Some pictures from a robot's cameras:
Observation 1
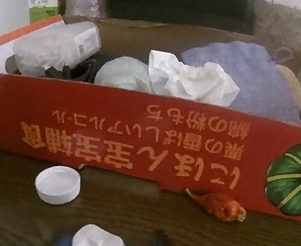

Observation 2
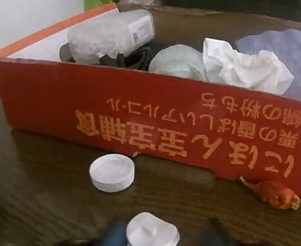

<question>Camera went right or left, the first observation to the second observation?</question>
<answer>left</answer>
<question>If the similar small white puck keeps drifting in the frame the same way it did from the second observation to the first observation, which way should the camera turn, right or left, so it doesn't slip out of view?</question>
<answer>left</answer>
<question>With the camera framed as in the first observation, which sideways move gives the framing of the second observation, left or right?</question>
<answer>left</answer>
